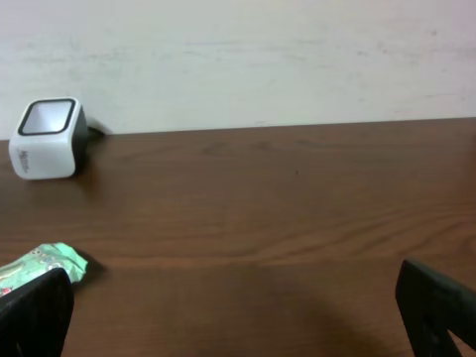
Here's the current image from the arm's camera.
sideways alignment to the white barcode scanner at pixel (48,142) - Left 25 centimeters.
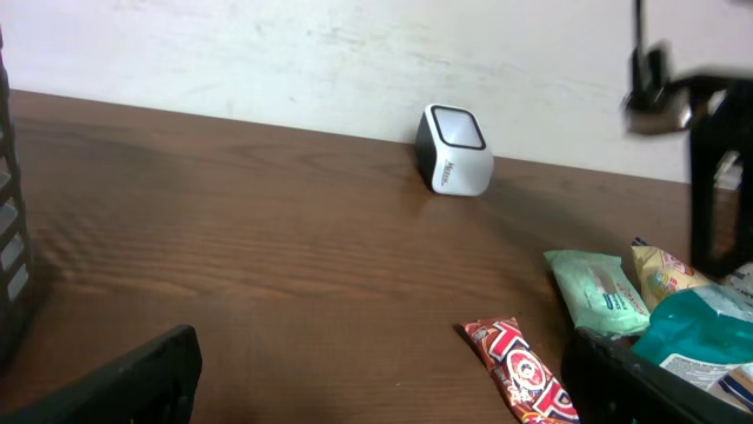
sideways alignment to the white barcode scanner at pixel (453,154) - Right 9 centimeters.
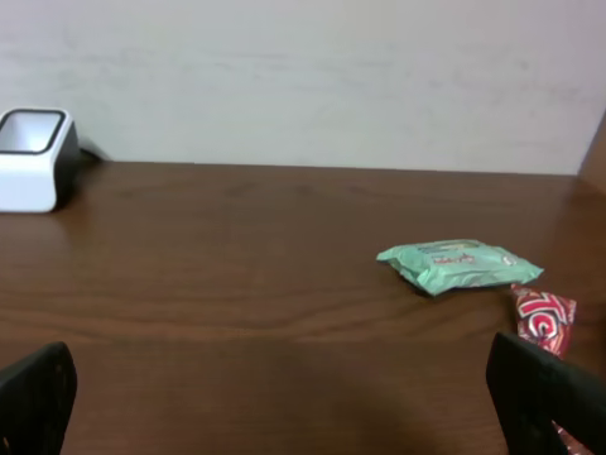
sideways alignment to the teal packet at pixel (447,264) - Right 16 centimeters.
